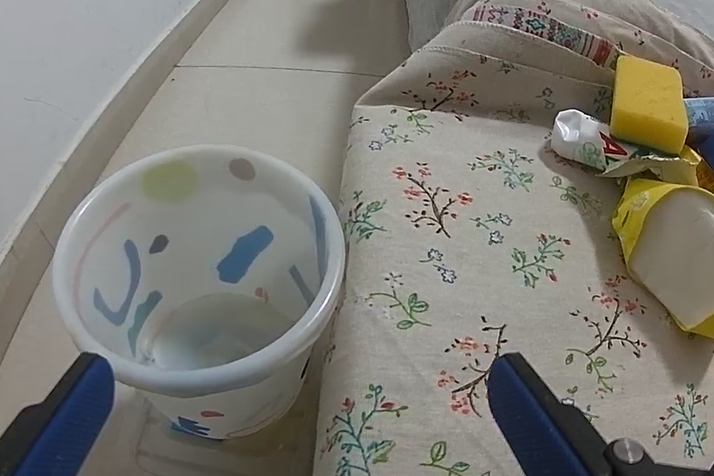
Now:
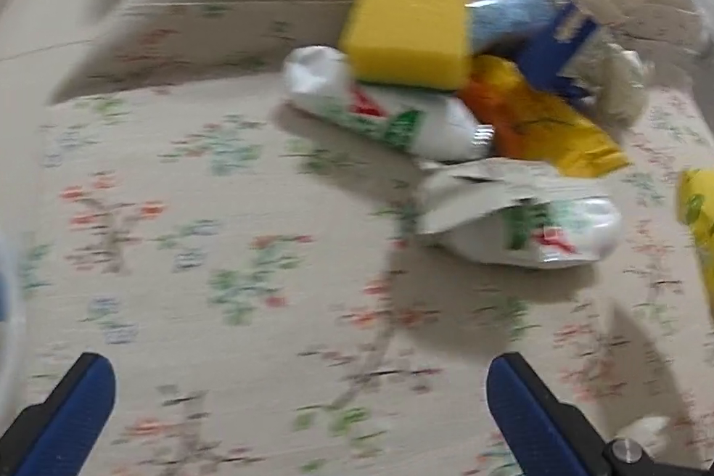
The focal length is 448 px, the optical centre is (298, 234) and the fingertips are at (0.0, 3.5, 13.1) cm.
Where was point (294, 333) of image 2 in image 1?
[562, 299]
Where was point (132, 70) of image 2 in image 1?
[435, 96]
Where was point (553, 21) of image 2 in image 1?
out of view
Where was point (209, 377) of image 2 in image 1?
[508, 316]
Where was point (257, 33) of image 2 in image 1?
[531, 93]
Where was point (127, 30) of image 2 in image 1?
[441, 64]
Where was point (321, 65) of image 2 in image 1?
[577, 124]
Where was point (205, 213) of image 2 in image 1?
[501, 209]
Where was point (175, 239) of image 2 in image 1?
[482, 222]
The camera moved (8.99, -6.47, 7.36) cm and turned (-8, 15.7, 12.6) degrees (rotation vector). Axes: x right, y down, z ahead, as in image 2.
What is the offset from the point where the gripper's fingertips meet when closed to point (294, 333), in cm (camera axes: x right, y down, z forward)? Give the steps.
Match in image 1: (562, 299)
Lens distortion: large, but it mostly cancels out here
Without the rotation = (562, 299) rotated by (8, -15.7, -12.6) degrees = (417, 193)
Disparity in y = 193 - 333 = -140 px
Pixels from centre = 193 - 234 = -41 px
Depth = (focal length * move down - pixels from centre * move ahead) / disparity = (448 * (-6.47) - (-41) * 7.36) / (-140) = (-2898.56 - (-301.76)) / (-140) = -2596.8 / (-140) = 18.5 cm
Right of the camera = (x - centre x) * depth / focal length = (294 - 298) * 18.5 / 448 = -0.2 cm
Down from the camera = (y - centre y) * depth / focal length = (333 - 234) * 18.5 / 448 = 4.1 cm
Offset = (right, down, depth) - fingertips = (-0.2, 4.1, 18.5) - (0.0, 3.5, 13.1) = (-0.2, 0.6, 5.4) cm
If I closed now, would that point be between the fingertips? no
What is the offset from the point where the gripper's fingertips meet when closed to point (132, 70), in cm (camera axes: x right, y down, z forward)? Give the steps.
Match in image 1: (435, 96)
Lens distortion: too large to triangulate
Estimated depth: about 25.4 cm
Right of the camera: about -10.4 cm
Down from the camera: about -10.2 cm
Offset = (right, down, depth) - fingertips = (-10.4, -10.2, 25.4) - (0.0, 3.5, 13.1) = (-10.4, -13.7, 12.3) cm
If I closed now, would that point be between the fingertips? no
